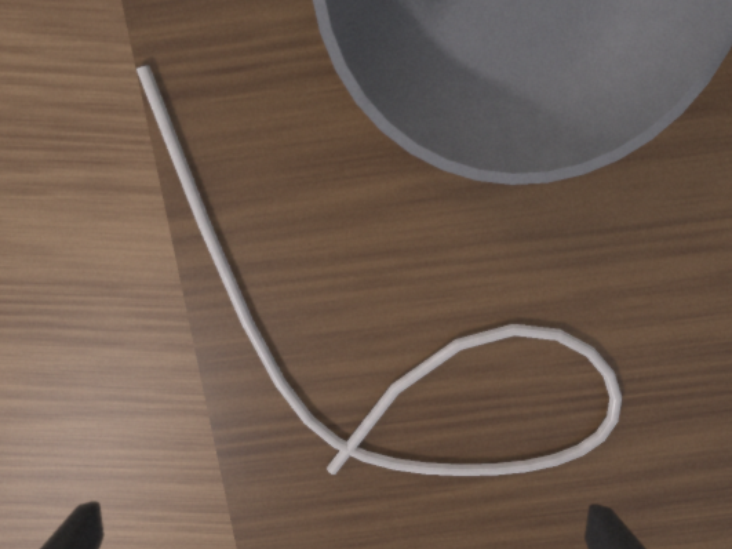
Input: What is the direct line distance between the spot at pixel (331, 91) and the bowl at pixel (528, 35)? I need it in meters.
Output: approximately 0.060 meters
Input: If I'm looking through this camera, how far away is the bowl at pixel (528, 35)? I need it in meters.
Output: approximately 0.186 meters
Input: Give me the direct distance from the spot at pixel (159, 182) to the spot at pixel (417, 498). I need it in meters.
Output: approximately 0.145 meters
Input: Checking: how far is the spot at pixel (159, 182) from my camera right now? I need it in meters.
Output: approximately 0.197 meters
